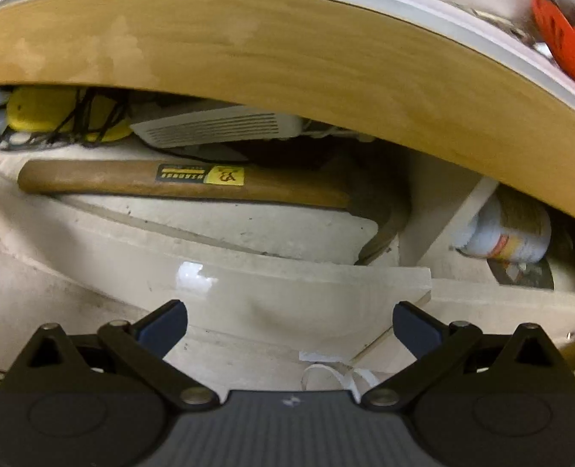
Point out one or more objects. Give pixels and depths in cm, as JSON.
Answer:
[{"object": "hammer", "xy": [189, 183], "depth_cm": 21.4}, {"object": "drawer", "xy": [249, 247], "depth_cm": 21.9}]

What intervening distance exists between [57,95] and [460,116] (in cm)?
30.9

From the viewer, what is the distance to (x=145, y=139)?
250mm

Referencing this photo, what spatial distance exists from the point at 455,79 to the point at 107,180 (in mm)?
227

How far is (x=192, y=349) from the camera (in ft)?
1.131

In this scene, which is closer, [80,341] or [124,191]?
[80,341]

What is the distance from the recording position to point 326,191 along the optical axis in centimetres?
23.2

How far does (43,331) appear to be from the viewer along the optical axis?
6.8 centimetres

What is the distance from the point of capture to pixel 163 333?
10.4cm

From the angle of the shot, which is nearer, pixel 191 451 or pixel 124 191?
pixel 191 451

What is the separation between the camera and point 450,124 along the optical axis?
10.3 cm

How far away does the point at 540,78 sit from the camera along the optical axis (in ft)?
0.256

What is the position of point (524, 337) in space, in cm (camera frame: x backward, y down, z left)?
(-6.9, 3.0, -6.7)

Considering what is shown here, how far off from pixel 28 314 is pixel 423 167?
1.272ft

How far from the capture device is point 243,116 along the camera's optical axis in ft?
0.681

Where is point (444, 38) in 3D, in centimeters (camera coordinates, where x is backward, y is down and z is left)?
(-7.9, -6.3, -5.1)

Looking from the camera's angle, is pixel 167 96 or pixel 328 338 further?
pixel 328 338

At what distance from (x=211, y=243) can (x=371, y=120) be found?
0.479 ft
